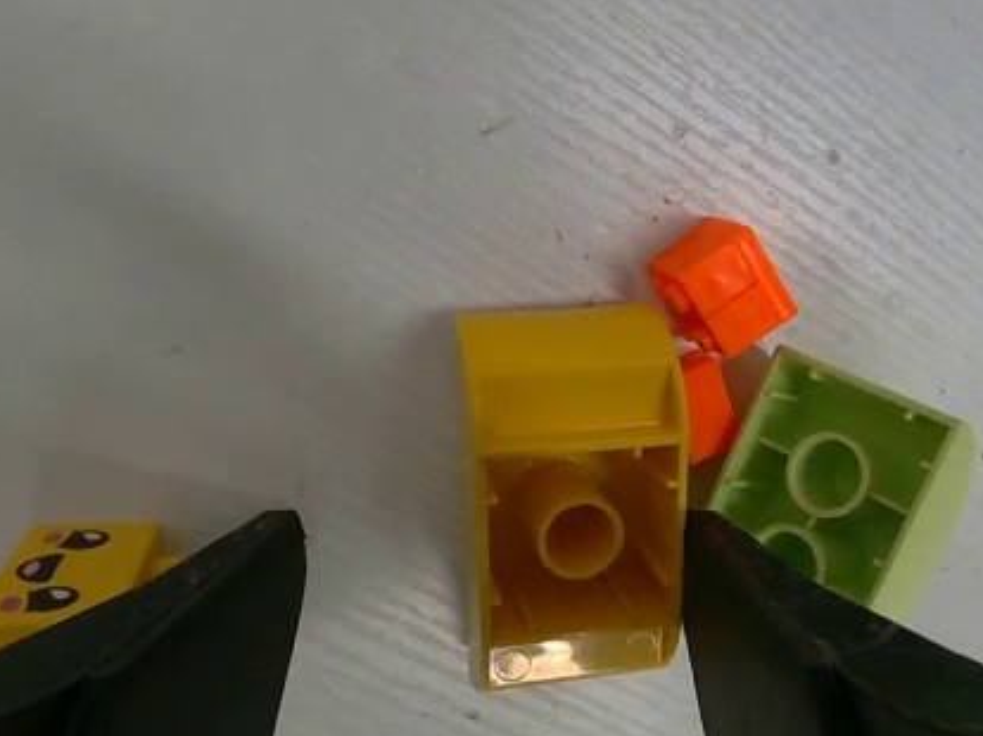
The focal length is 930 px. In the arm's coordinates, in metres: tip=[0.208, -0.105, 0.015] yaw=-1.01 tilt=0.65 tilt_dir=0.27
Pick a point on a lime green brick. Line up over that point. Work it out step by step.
Lime green brick: at (848, 476)
Going straight down, the gripper lands at: (483, 529)
Offset right in the image ≈ 0.057 m
Offset up in the image ≈ 0.008 m
Image right, in the arm's axes = (cos(yaw), sin(yaw)) = (cos(-1.01), sin(-1.01)) = (0.532, -0.847)
Image up, in the arm's axes = (-sin(yaw), cos(yaw)) = (0.847, 0.532)
Move = offset right · image right + offset up · image up = 0.057 · (0.532, -0.847) + 0.008 · (0.847, 0.532) = (0.037, -0.044) m
New position = tip + move = (0.208, -0.105) + (0.037, -0.044) = (0.245, -0.149) m
Distance to move = √(0.037² + (-0.044)²) = 0.057 m
Lined up before the move (within 0.02 m)? 0.057 ≥ 0.02, so no
